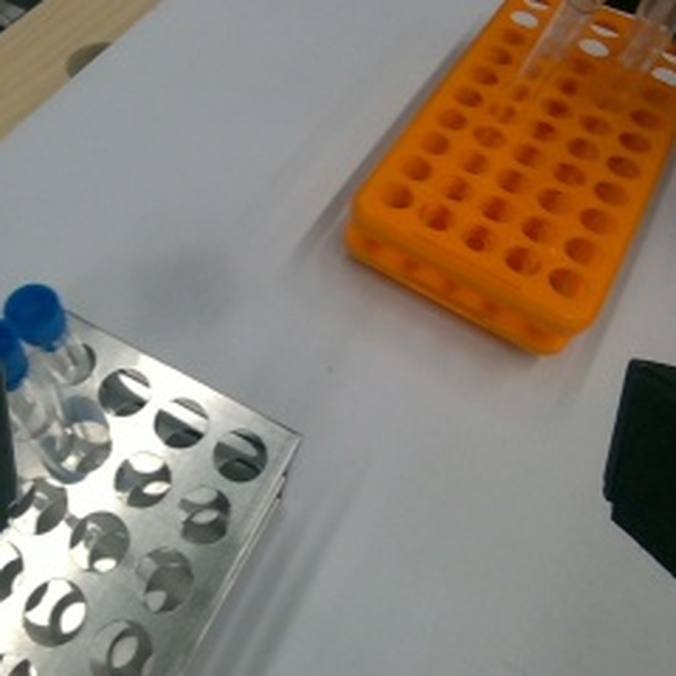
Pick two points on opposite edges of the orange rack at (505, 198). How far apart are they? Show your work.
True span ~ 12.4 cm
Edge pixels: (421, 109), (643, 213)
Span in the image = sqrt((643 - 421)**2 + (213 - 109)**2) = 245 px
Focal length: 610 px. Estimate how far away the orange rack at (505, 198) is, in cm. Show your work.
Depth = focal length * true span / span in the image = 610 * 12.4 / 245 = 30.9 cm
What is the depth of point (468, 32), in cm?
44.4
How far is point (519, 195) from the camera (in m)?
0.304
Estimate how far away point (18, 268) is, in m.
0.329
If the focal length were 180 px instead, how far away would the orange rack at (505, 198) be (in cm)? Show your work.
Depth = focal length * true span / span in the image = 180 * 12.4 / 245 = 9.1 cm
